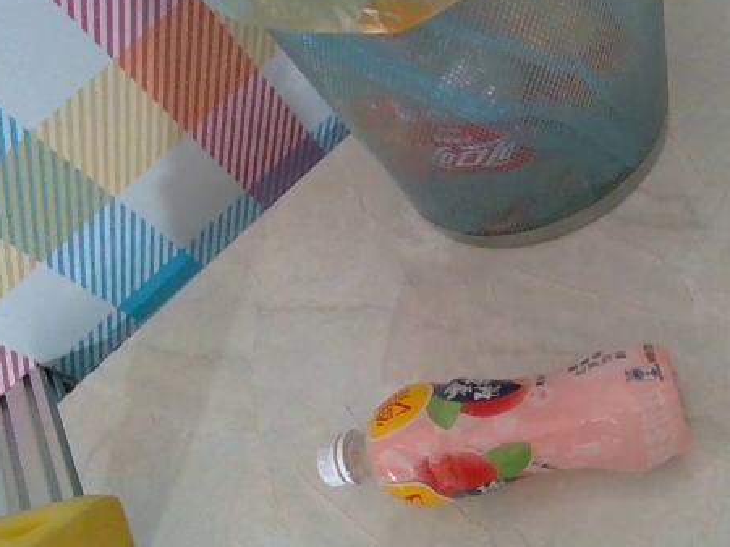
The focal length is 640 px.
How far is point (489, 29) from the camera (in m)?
0.298
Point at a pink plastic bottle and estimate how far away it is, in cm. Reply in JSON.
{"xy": [439, 442], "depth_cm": 33.5}
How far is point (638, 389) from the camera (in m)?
0.312
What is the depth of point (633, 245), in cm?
42.1
